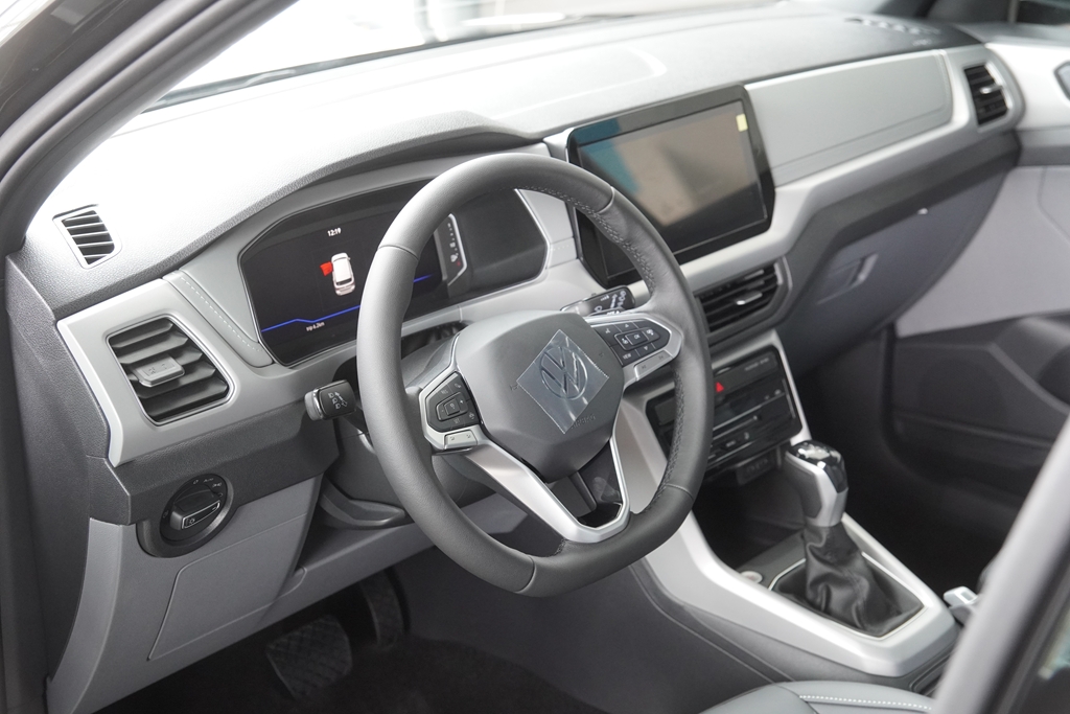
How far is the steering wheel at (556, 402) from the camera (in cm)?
127.5
